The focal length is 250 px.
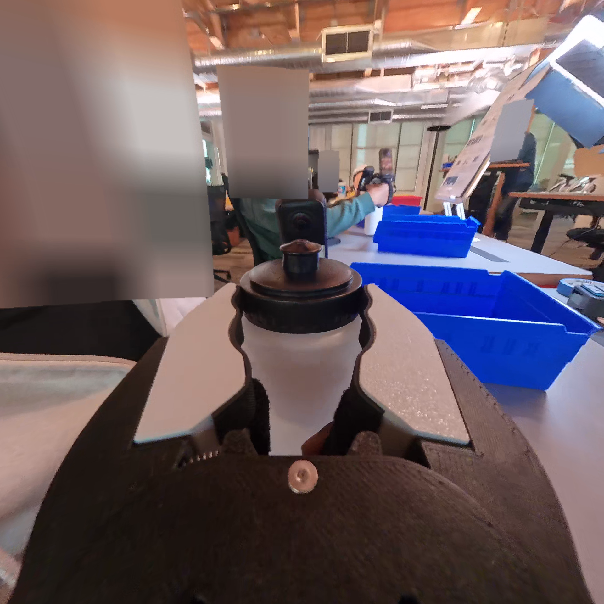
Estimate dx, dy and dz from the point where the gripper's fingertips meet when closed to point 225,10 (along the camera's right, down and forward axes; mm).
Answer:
(-987, -3764, 3138)

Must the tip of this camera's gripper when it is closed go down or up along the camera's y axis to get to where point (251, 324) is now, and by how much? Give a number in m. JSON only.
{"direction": "down", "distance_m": 0.019}

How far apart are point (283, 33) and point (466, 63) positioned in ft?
10.882

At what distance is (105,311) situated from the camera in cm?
22.6

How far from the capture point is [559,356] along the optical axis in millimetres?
298

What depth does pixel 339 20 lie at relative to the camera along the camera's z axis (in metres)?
3.931

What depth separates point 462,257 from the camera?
77.4 cm

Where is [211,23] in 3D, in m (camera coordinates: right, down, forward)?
(-1.332, -4.109, 3.733)

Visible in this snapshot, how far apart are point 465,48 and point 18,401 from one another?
538.4cm

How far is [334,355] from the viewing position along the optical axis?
303 millimetres

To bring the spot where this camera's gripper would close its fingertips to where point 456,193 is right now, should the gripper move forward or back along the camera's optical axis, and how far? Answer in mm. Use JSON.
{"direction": "forward", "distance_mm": 802}

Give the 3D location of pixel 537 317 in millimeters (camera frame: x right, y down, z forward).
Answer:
(339, 22, 365)

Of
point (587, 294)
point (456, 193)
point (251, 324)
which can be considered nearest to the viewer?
point (251, 324)

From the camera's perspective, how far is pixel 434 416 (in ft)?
0.217

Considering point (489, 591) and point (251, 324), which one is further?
point (251, 324)

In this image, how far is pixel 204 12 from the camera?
3355mm

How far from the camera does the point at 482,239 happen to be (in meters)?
1.025

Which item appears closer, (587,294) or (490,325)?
(490,325)

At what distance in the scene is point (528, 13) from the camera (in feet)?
11.220

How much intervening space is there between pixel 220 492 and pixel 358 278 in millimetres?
105

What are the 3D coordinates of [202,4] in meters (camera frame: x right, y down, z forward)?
(-1.346, -4.024, 3.425)

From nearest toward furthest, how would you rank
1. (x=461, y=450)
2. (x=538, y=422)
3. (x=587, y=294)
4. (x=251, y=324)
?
(x=461, y=450)
(x=251, y=324)
(x=538, y=422)
(x=587, y=294)

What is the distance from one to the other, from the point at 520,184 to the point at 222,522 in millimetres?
4876

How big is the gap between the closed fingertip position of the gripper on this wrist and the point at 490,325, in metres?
0.273

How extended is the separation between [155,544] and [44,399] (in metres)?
0.177

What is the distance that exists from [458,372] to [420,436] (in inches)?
1.10
